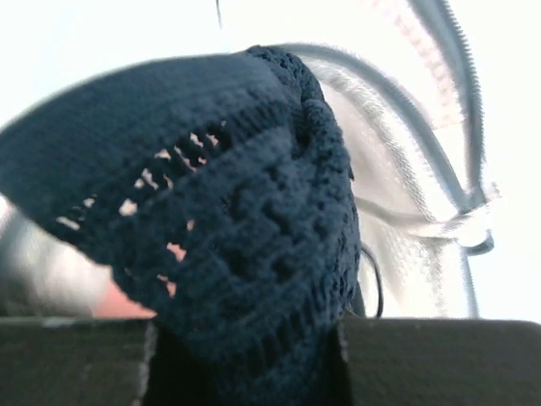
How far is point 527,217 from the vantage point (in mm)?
310

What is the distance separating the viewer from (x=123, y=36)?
0.23 m

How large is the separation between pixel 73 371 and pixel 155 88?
0.05 meters

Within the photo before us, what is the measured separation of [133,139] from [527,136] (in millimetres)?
341

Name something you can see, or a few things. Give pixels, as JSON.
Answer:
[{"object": "bra", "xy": [242, 217]}]

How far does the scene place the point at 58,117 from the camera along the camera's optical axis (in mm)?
60

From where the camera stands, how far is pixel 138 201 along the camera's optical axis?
0.201 ft

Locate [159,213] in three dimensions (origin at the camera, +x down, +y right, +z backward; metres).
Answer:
(0.002, -0.018, -0.062)

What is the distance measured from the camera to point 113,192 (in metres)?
0.06

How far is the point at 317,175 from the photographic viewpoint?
80mm

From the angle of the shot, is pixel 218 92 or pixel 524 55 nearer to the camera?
pixel 218 92

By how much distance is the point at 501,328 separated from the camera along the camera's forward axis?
3.6 cm

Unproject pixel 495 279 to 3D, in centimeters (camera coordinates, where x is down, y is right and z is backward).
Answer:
(6.1, 17.8, -30.3)

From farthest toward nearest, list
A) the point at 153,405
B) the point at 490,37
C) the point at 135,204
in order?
the point at 490,37, the point at 135,204, the point at 153,405

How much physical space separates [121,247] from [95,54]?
0.676 feet

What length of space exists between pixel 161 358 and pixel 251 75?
5.9cm

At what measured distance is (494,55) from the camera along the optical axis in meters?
0.30

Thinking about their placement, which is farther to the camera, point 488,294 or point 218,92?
point 488,294
